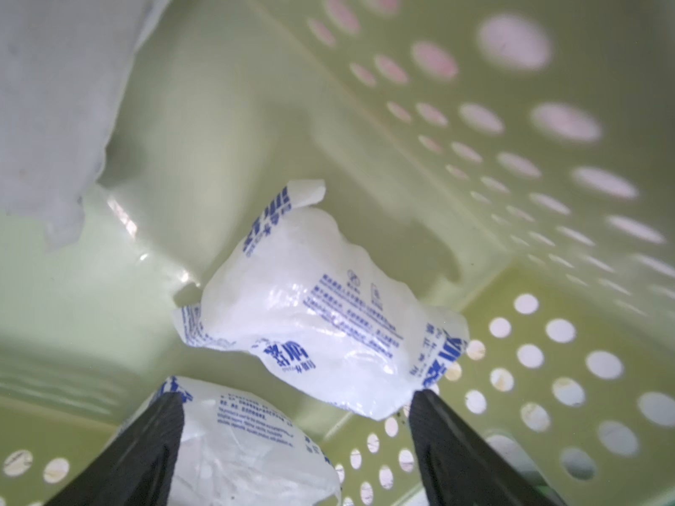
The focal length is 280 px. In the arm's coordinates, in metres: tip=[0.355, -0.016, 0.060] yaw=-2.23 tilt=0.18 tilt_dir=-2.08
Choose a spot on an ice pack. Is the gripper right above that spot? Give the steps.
Ice pack: at (313, 324)
Where the gripper would land: (289, 363)
Offset right in the picture: about 0.007 m
Offset up in the picture: about 0.023 m
Picture right, in the arm's axes = (cos(yaw), sin(yaw)) = (cos(-2.23), sin(-2.23)) = (-0.612, -0.790)
Picture up, in the arm's axes = (-sin(yaw), cos(yaw)) = (0.790, -0.612)
Move = offset right * picture right + offset up * picture up = 0.007 * (-0.612, -0.790) + 0.023 * (0.790, -0.612) = (0.014, -0.020) m
Goal = tip + move = (0.355, -0.016) + (0.014, -0.020) = (0.369, -0.036) m
Length of the move = sqrt(0.014^2 + (-0.020)^2) = 0.024 m
Lined up (within 0.02 m)? 0.024 >= 0.02, so no
